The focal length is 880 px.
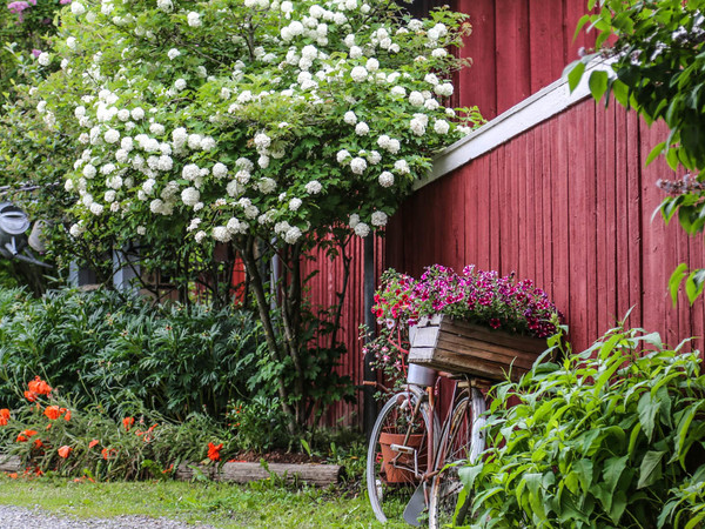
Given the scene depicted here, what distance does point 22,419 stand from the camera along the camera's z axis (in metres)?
7.19

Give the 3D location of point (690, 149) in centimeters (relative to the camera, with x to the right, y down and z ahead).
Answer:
(75, -25, 194)

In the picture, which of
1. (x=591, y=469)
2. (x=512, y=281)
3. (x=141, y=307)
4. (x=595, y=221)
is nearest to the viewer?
(x=591, y=469)

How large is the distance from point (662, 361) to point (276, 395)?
4261mm

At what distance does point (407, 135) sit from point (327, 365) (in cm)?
196

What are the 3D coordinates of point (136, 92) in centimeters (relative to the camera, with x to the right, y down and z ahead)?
(-150, -120, 615)

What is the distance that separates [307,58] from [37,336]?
3813mm

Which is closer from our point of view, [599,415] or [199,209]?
[599,415]

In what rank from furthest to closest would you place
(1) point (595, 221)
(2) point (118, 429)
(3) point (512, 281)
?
1. (2) point (118, 429)
2. (3) point (512, 281)
3. (1) point (595, 221)

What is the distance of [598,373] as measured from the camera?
311 centimetres

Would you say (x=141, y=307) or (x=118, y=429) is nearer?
(x=118, y=429)

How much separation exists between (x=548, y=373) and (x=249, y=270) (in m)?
3.18

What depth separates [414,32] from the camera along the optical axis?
6.79 metres

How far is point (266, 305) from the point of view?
648 centimetres

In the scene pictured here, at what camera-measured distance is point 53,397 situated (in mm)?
7388

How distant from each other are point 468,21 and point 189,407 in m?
3.93

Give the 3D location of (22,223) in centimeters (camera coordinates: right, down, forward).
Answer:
(-373, -46, 999)

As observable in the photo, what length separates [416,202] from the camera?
20.3ft

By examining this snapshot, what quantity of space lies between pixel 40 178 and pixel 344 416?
429 cm

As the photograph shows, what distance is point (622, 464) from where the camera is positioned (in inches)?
112

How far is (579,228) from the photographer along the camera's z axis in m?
3.98

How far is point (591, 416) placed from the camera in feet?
10.1
